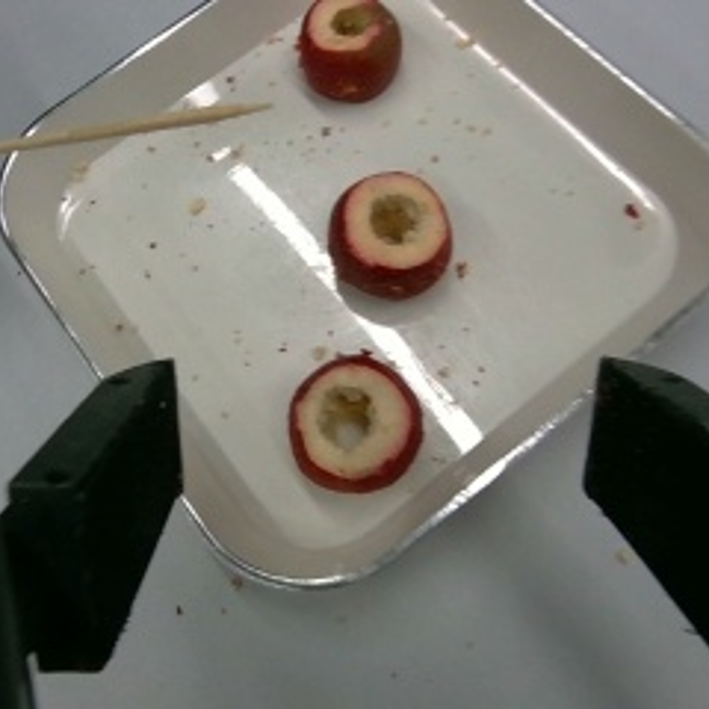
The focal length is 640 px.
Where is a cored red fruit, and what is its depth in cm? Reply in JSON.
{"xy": [355, 420], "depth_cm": 14.4}
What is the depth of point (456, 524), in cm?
15.2
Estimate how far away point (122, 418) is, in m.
0.080
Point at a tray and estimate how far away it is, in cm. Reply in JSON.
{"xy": [163, 225], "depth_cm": 18.1}
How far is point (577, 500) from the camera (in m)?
0.150
